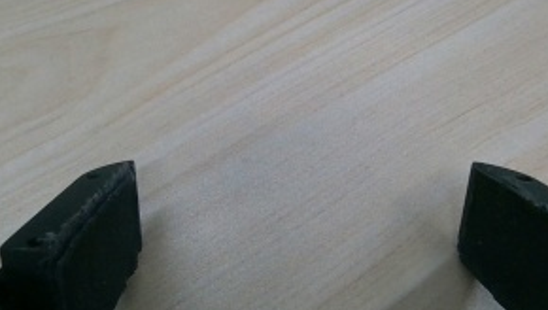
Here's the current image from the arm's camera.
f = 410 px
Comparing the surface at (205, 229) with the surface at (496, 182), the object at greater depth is the surface at (205, 229).
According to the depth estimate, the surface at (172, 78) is 13.4 cm from the camera.
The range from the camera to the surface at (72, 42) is 14.0 cm.
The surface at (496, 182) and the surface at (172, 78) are 9.8 cm apart.
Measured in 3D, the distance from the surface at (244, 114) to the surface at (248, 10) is 4.4 cm.
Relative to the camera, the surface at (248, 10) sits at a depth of 14.8 cm.
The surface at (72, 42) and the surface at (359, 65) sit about 9.9 cm from each other.
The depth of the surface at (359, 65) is 13.8 cm.
